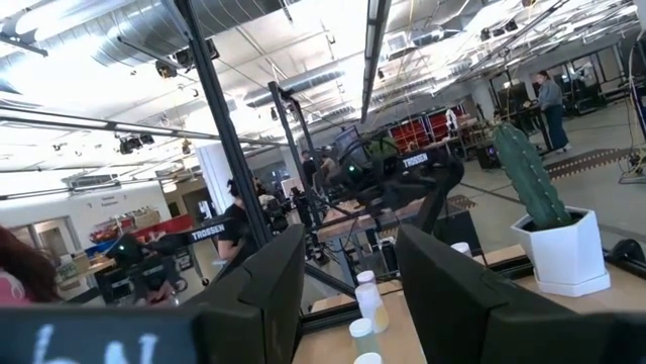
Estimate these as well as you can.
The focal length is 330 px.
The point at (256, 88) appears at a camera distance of 4.47 metres.
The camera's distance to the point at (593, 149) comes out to 4.03 metres.
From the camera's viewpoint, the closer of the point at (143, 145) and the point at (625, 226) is the point at (625, 226).
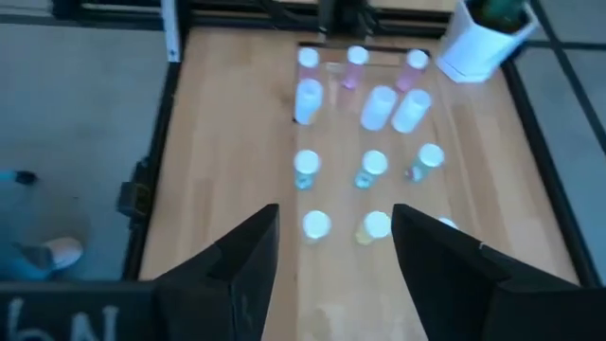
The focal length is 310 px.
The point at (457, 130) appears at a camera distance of 0.62 metres.
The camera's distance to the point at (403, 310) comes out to 0.34 metres.
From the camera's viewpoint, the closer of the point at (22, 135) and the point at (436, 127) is the point at (436, 127).
